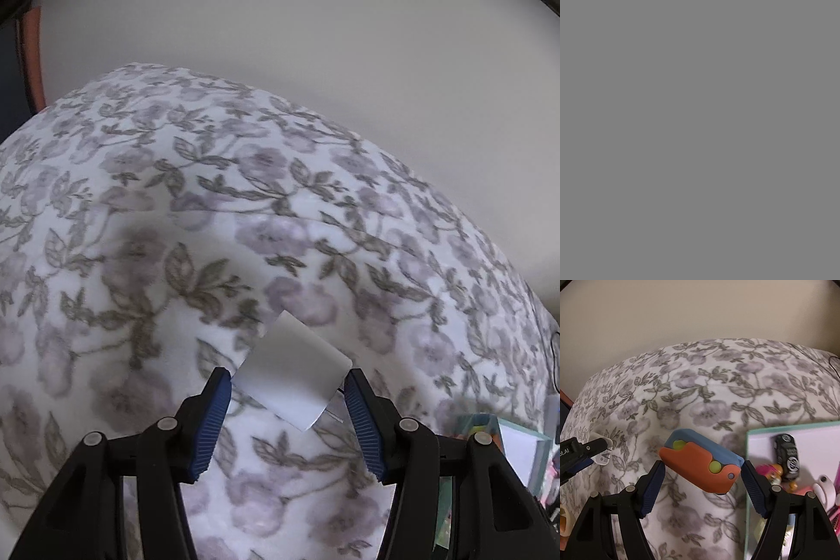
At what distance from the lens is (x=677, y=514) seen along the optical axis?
165mm

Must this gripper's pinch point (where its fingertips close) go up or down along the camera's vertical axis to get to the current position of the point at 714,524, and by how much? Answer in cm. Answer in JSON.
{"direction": "down", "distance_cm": 10.7}

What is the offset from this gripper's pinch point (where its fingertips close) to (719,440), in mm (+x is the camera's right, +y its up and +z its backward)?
(29, 11, -84)

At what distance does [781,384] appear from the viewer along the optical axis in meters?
0.235

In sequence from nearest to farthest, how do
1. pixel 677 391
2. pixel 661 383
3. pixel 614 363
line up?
pixel 677 391, pixel 661 383, pixel 614 363

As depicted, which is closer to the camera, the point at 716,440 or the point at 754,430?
the point at 754,430

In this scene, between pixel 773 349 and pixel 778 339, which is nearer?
pixel 773 349

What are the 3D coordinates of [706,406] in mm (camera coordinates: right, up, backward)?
(12, 26, -250)

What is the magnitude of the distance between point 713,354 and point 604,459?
34.9cm

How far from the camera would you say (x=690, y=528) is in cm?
14.9

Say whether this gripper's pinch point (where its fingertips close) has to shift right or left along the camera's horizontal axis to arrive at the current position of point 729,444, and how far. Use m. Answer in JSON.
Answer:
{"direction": "right", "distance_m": 0.045}

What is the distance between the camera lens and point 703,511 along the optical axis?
0.528 feet

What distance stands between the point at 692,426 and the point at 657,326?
1.299 feet

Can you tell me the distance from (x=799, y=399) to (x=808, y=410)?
3.1cm

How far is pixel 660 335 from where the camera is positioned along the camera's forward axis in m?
0.399

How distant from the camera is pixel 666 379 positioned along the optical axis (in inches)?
12.61

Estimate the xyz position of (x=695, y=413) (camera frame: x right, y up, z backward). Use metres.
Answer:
(-0.008, 0.012, -0.248)

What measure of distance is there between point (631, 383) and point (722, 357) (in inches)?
10.96

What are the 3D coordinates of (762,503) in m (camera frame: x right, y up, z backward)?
(0.039, -0.051, -0.063)

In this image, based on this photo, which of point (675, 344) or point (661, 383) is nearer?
point (661, 383)

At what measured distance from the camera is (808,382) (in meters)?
0.221

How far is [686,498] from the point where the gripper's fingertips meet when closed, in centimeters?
9.4

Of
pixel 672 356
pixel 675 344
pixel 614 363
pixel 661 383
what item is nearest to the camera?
pixel 661 383

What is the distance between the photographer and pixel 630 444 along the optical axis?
0.820ft

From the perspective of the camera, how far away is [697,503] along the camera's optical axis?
0.556 feet

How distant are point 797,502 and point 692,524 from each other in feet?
0.529

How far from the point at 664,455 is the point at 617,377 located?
46.8 cm
